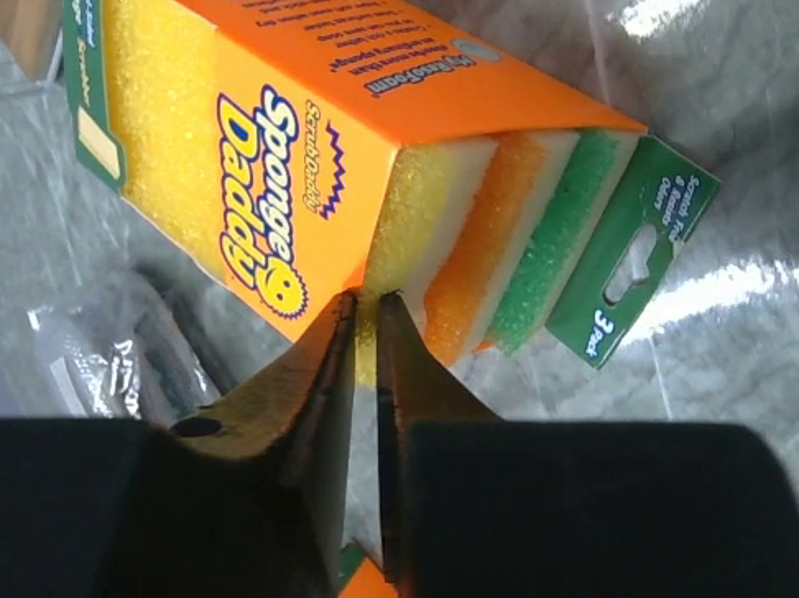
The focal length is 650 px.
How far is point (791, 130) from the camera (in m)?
0.135
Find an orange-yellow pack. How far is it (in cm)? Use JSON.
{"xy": [252, 86], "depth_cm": 13.7}
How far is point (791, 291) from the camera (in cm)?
14.7
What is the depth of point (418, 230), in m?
0.133
